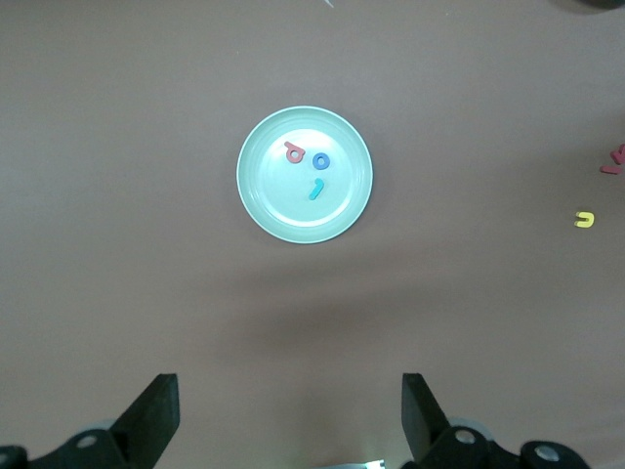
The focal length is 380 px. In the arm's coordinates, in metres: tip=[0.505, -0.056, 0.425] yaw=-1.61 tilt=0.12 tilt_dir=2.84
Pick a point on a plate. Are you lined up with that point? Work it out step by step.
Plate: pixel (305, 170)
Where the gripper would land: (317, 222)
Offset right in the image ≈ -0.018 m
Offset up in the image ≈ 0.077 m
Image right, in the arm's axes = (cos(yaw), sin(yaw)) = (cos(-1.61), sin(-1.61)) = (-0.039, -0.999)
Image up, in the arm's axes = (-sin(yaw), cos(yaw)) = (0.999, -0.039)
Move = offset right × image right + offset up × image up = -0.018 × (-0.039, -0.999) + 0.077 × (0.999, -0.039) = (0.078, 0.015) m
New position = tip + move = (0.505, -0.056) + (0.078, 0.015) = (0.583, -0.041) m
Length of the move = √(0.078² + 0.015²) = 0.079 m
Lined up (within 0.02 m)? 0.079 ≥ 0.02, so no
